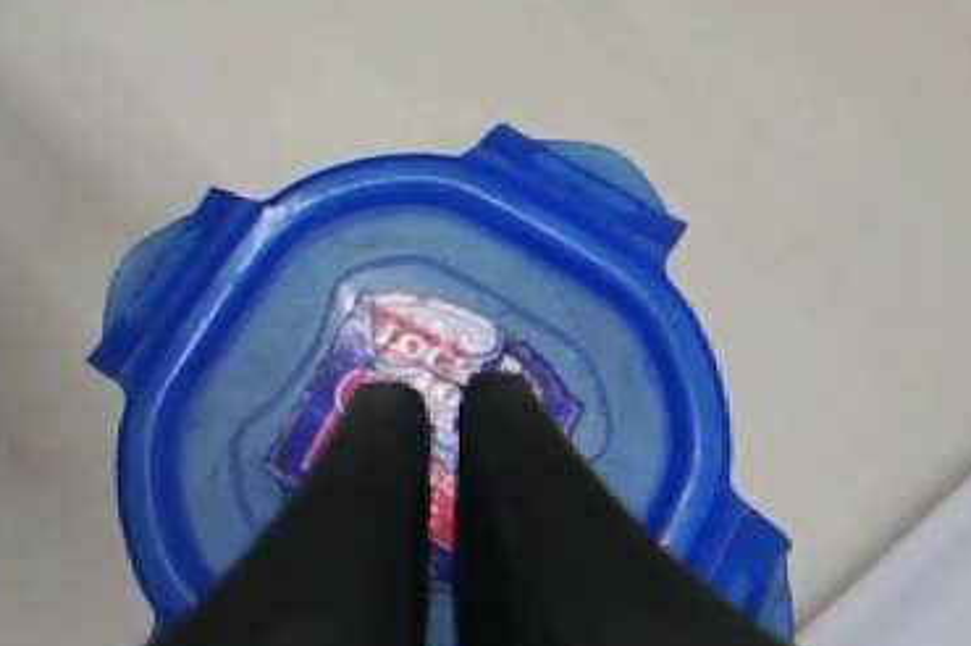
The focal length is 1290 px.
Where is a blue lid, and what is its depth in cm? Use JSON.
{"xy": [423, 269], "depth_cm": 19.5}
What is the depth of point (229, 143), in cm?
40.0
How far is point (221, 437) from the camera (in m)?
0.19
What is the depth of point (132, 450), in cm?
18.6
